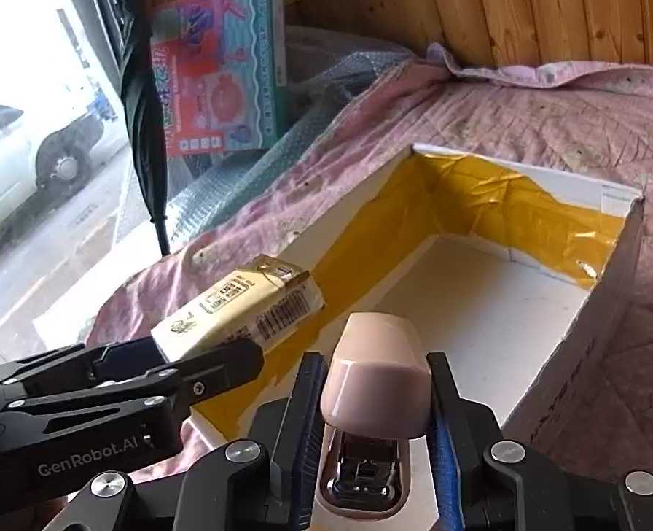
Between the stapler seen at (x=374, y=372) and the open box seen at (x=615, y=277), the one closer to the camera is the stapler.
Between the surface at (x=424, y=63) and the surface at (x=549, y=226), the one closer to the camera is the surface at (x=549, y=226).
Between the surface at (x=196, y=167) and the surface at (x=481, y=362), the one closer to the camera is the surface at (x=481, y=362).
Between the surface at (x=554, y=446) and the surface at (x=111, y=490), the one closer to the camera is the surface at (x=111, y=490).
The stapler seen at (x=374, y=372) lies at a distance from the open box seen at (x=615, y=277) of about 23 cm.
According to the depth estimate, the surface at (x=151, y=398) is 13 cm from the camera.
